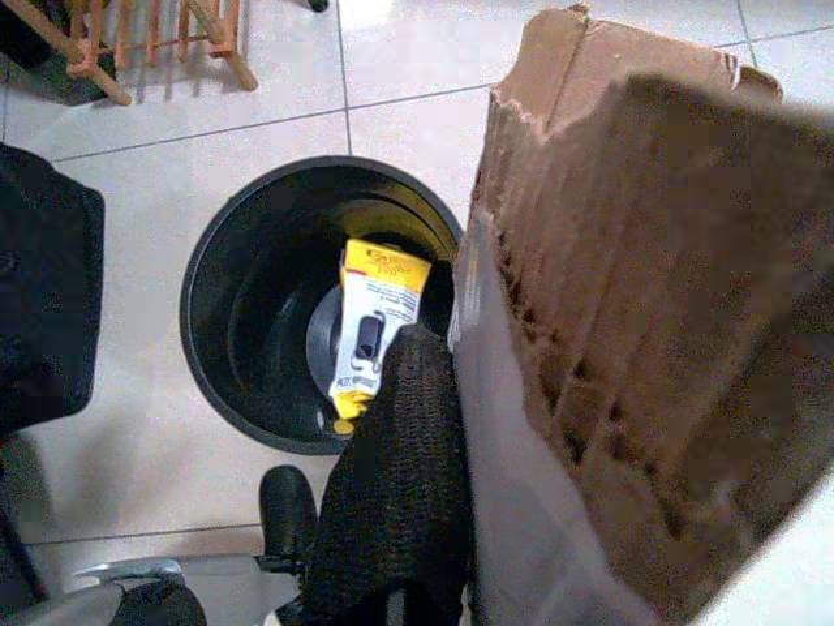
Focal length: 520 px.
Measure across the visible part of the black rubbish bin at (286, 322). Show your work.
Actual size ≈ 23.9 cm
Edges: (213, 406), (413, 179)
Apparent size = √((413 - 213)² + (406 - 179)²) = 303 px
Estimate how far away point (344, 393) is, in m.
0.57
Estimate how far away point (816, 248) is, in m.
0.04
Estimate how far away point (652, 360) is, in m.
0.05
